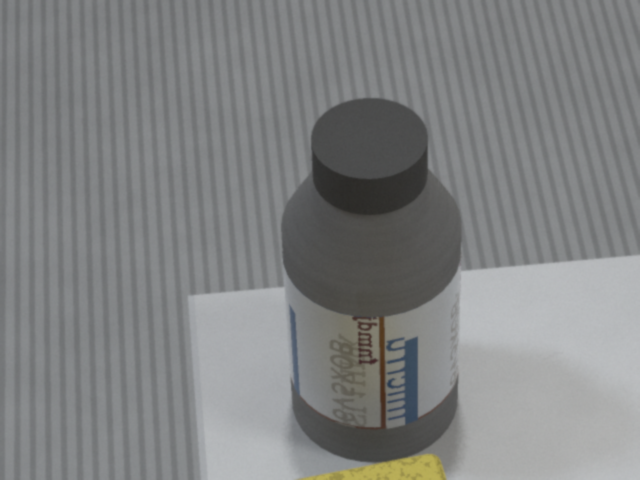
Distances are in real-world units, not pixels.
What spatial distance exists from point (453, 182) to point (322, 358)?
114.0 centimetres

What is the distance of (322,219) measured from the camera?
57.7 cm

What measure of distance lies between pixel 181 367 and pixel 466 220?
25.5 centimetres

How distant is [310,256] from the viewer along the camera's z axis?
22.89 inches

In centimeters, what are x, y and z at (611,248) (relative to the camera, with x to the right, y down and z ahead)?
(21.9, 0.6, 168.3)

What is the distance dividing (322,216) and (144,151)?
1.204 metres

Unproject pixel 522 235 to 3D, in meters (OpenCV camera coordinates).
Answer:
(0.154, -0.003, 1.695)

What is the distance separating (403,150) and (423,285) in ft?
0.125

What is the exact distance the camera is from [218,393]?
649 millimetres

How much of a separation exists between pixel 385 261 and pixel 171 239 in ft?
3.725

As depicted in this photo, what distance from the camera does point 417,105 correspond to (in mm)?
1798

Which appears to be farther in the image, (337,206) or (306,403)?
(306,403)

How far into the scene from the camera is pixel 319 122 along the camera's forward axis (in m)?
0.576

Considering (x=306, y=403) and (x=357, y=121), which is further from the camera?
(x=306, y=403)

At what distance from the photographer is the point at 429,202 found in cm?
58.0

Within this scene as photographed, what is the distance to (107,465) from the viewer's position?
1.554m

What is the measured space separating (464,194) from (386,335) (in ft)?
3.746

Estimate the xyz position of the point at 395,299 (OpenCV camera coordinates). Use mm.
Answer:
(20, 15, 581)

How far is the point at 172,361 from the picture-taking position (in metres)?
1.618

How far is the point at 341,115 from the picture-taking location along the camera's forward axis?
577 millimetres
